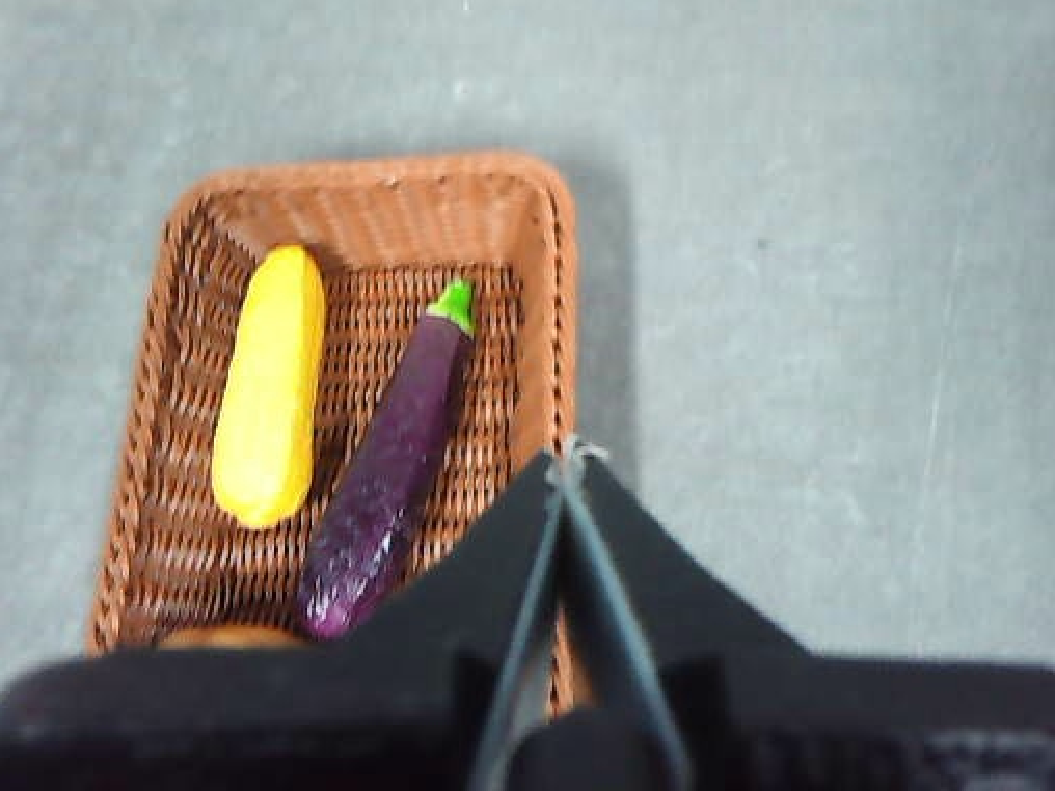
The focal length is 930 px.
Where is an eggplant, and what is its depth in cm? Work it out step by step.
Position in the image: (387, 468)
Endpoints: (349, 465), (425, 492)
Size in pixels = sqrt((425 - 349)^2 + (492 - 465)^2) = 81 px
Physical size: about 3.4 cm
Depth = focal length * physical size / size in pixels = 930 * 3.4 / 81 = 39.0 cm
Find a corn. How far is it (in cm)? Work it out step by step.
Position in the image: (268, 389)
Endpoints: (255, 528), (282, 245)
Size in pixels = sqrt((282 - 255)^2 + (528 - 245)^2) = 284 px
Physical size: about 13.1 cm
Depth = focal length * physical size / size in pixels = 930 * 13.1 / 284 = 42.9 cm
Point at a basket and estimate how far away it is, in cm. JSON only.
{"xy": [553, 239], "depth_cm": 41.0}
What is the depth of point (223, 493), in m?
0.40
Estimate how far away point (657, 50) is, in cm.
51.9
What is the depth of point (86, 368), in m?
0.48
